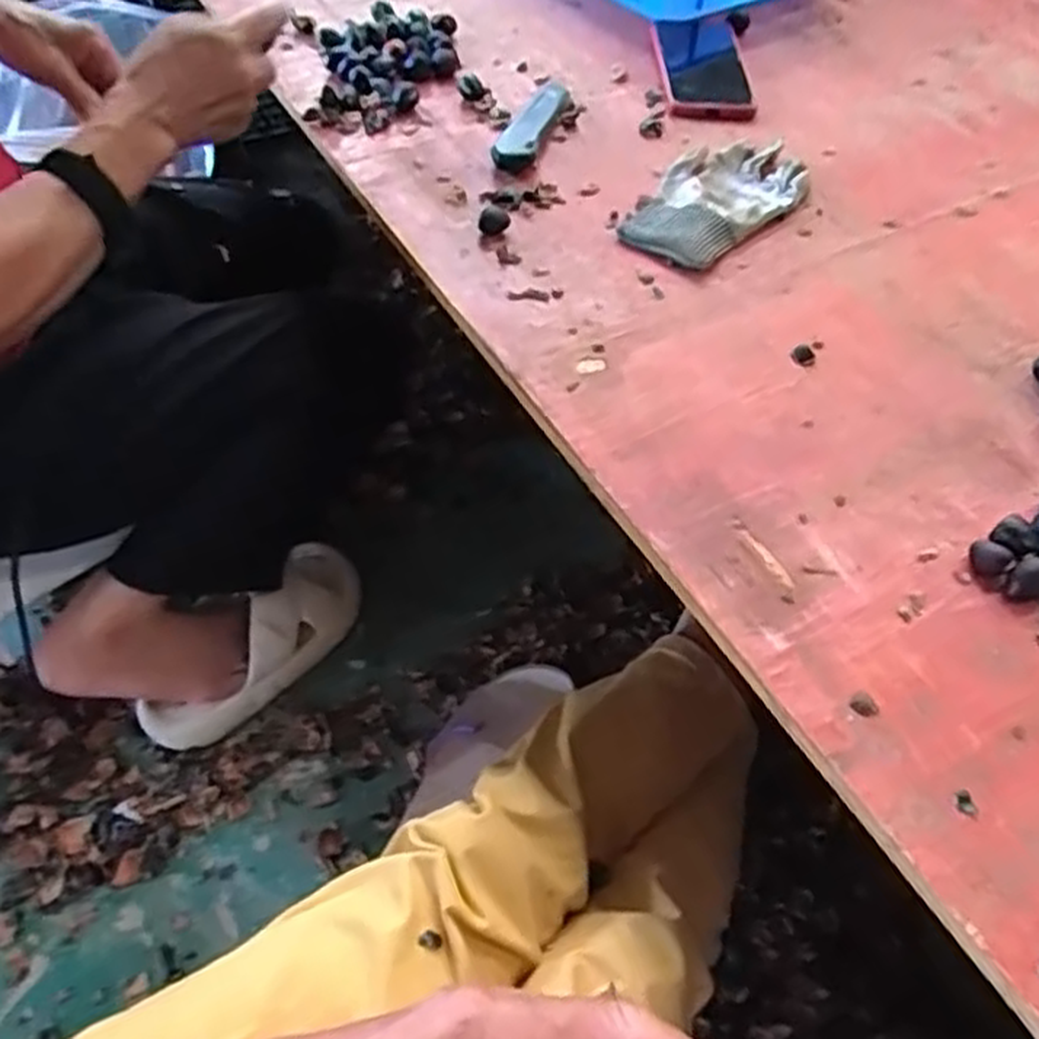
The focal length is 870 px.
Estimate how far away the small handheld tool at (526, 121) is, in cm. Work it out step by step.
Edge pixels: (559, 83), (501, 170)
Physical size parallel to the image plane ≈ 8.7 cm
Apparent size = sqrt((559 - 501)^2 + (170 - 83)^2) = 105 px
Distance from the camera = focal length * physical size / apparent size = 870 * 8.7 / 105 = 72.1 cm
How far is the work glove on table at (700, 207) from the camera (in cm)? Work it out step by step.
Edge pixels: (627, 246), (781, 141)
Physical size parallel to the image plane ≈ 14.3 cm
Apparent size = sqrt((781 - 627)^2 + (246 - 141)^2) = 186 px
Distance from the camera = focal length * physical size / apparent size = 870 * 14.3 / 186 = 66.9 cm
